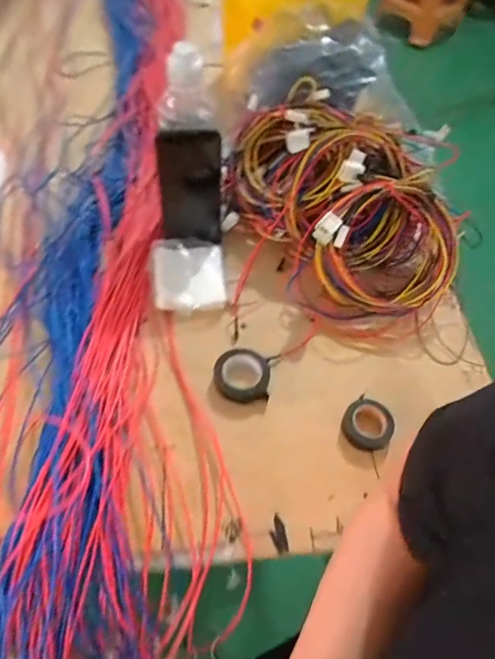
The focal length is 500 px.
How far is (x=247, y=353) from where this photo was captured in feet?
1.827

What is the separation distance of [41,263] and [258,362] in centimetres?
29.6

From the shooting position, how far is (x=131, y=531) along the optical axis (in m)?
0.455

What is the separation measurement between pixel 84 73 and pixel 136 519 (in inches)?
32.92

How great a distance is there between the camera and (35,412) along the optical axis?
51.2cm

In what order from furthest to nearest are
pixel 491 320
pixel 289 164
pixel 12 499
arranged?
pixel 491 320 > pixel 289 164 > pixel 12 499

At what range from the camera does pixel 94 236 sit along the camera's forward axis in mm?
632

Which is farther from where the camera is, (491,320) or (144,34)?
(144,34)

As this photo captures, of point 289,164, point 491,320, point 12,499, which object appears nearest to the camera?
point 12,499

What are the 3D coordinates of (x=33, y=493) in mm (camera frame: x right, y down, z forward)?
(-189, 145, 438)

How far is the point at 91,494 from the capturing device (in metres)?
0.460

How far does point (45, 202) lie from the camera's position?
2.063ft

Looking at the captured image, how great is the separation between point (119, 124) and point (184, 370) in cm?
41.2

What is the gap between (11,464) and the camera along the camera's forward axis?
485mm

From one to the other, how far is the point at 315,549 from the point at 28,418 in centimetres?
31.5

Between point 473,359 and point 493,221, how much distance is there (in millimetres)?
237

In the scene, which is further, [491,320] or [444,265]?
[491,320]

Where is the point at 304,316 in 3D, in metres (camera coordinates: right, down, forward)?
(0.069, -0.016, 0.603)

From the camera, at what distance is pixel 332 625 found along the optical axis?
34.9cm

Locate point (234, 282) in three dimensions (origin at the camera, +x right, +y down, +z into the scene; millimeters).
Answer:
(-17, -60, 637)

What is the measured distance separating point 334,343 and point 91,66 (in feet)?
2.364

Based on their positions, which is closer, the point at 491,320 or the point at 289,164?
the point at 289,164

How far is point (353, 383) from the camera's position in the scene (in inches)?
22.01
